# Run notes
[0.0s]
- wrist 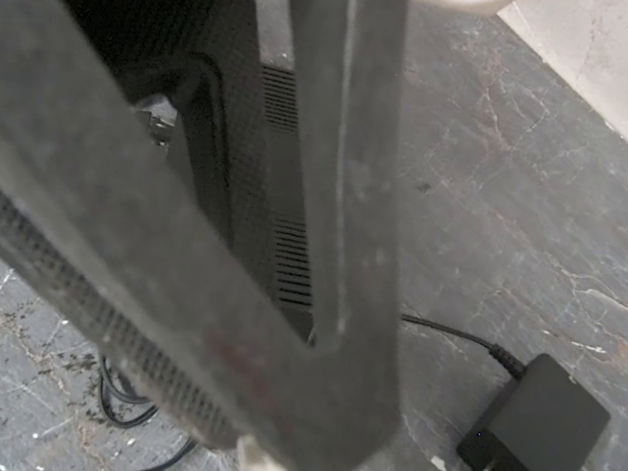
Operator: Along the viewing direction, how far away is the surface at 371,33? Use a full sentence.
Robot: The z-distance from the camera to the surface at 371,33 is 2.6 in.
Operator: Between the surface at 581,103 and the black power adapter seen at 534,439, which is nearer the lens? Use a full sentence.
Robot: Of the two, the black power adapter seen at 534,439 and the surface at 581,103, the one nearest the camera is the black power adapter seen at 534,439.
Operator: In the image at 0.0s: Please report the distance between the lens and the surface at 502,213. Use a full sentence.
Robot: The range from the camera to the surface at 502,213 is 12.4 in.
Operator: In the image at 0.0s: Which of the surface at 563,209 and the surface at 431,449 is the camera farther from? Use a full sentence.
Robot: Between the surface at 563,209 and the surface at 431,449, the one lying at greater depth is the surface at 563,209.
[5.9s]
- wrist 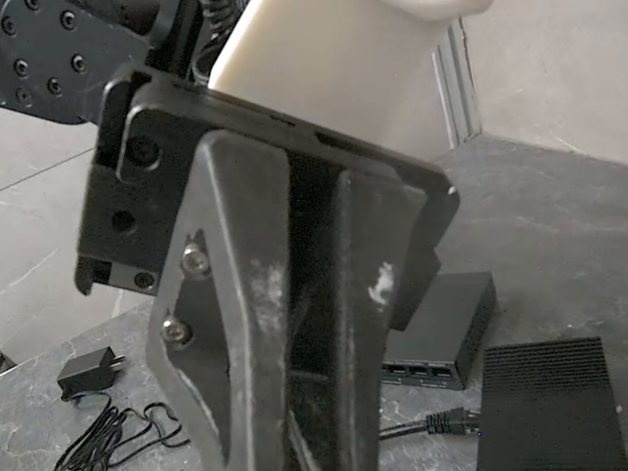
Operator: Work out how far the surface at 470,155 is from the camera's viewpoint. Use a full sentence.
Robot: Looking through the camera, the surface at 470,155 is about 29.4 in away.
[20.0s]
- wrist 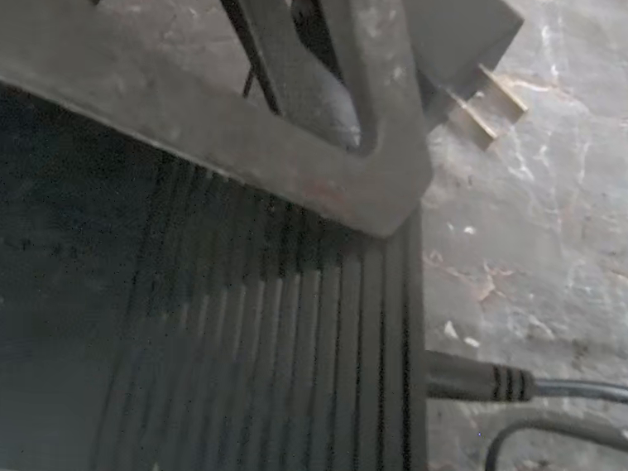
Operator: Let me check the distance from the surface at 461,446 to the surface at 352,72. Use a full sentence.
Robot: Measured point to point, the surface at 461,446 and the surface at 352,72 are 3.1 in apart.
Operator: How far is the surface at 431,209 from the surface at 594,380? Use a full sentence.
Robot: The vector from the surface at 431,209 to the surface at 594,380 has a length of 2.2 in.
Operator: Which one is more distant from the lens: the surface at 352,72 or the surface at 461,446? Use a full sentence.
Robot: Of the surface at 352,72 and the surface at 461,446, the one with the larger depth is the surface at 461,446.
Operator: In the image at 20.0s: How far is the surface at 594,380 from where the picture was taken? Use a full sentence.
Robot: The surface at 594,380 appears at a camera distance of 5.4 in.
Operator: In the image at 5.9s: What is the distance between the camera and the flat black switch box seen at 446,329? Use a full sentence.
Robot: The camera sees the flat black switch box seen at 446,329 at a depth of 15.5 in.
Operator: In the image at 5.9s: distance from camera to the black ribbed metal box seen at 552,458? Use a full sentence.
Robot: Looking through the camera, the black ribbed metal box seen at 552,458 is about 10.4 in away.
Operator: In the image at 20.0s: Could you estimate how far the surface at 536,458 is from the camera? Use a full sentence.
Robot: Relative to the camera, the surface at 536,458 sits at a depth of 4.9 in.
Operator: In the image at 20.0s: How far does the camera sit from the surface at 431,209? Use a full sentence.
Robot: The photo places the surface at 431,209 at a depth of 5.9 in.
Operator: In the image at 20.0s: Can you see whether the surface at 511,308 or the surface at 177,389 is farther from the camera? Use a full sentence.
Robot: When the surface at 511,308 and the surface at 177,389 are compared by camera distance, the farther is the surface at 511,308.
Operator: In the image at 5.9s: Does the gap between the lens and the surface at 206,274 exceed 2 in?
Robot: Yes
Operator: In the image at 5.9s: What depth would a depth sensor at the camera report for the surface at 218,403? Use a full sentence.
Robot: Along the camera's viewing axis, the surface at 218,403 is 4.9 in out.
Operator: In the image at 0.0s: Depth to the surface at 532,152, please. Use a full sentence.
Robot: The camera sees the surface at 532,152 at a depth of 14.0 in.
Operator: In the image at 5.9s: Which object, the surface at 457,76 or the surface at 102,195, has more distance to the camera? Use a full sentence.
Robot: Out of the surface at 457,76 and the surface at 102,195, the one further from the camera is the surface at 457,76.
